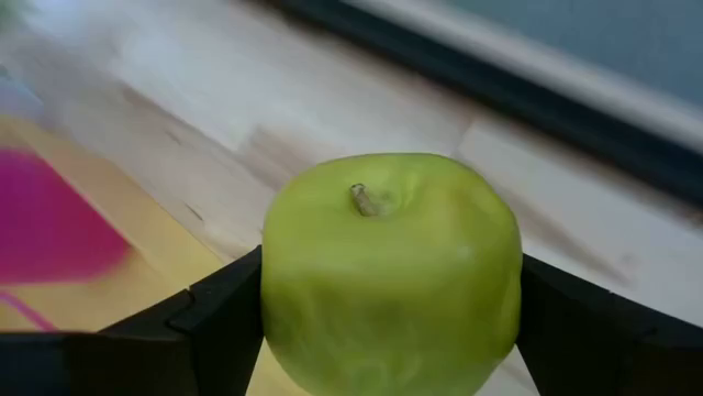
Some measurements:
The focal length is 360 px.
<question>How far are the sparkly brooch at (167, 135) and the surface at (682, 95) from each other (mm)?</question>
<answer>Not in this picture</answer>
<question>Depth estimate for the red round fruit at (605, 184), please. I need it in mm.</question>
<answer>No red round fruit in view</answer>
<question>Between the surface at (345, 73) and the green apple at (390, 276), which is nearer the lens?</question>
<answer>The green apple at (390, 276)</answer>
